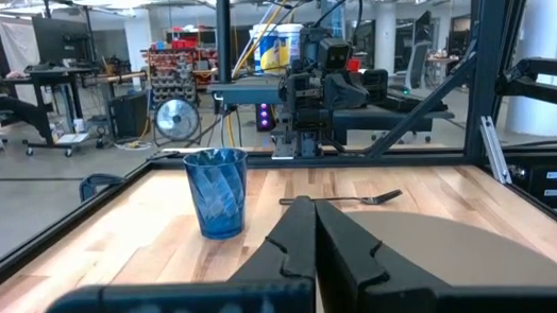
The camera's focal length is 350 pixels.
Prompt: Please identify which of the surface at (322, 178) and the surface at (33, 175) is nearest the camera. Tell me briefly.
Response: The surface at (322, 178), I think.

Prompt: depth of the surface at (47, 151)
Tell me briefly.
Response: Somewhere near 329.5 cm.

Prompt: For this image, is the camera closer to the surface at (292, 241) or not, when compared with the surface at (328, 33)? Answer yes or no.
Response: yes

